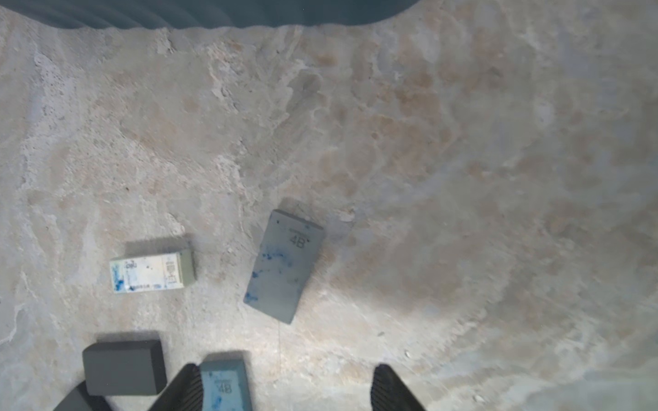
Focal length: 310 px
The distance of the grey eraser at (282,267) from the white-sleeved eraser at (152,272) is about 0.066 metres.
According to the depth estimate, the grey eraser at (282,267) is 0.139 metres from the camera.
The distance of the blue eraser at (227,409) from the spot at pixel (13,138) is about 0.191 metres.
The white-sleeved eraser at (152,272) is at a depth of 0.143 metres.
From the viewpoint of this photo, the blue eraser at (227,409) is 0.146 metres away.
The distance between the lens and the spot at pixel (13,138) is 0.161 metres.
